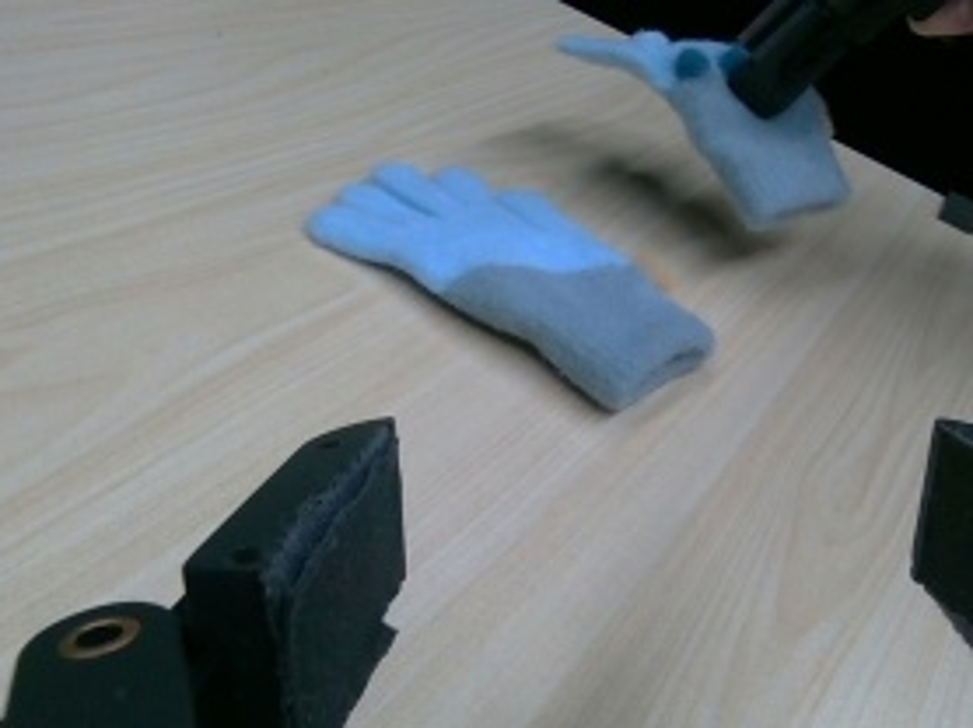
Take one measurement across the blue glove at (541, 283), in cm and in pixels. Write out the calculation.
Real size ≈ 13.5 cm
Opposite edges: (364, 181), (692, 370)
Apparent size = √((692 − 364)² + (370 − 181)²) = 379 px
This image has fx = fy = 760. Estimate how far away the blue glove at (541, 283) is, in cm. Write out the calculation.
Depth = focal length × real size / apparent size = 760 × 13.5 / 379 = 27.1 cm
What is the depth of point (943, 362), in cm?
30.5
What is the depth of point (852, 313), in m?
0.312
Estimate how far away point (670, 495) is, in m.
0.209
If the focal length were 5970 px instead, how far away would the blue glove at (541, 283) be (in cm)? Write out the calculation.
Depth = focal length × real size / apparent size = 5970 × 13.5 / 379 = 212.7 cm
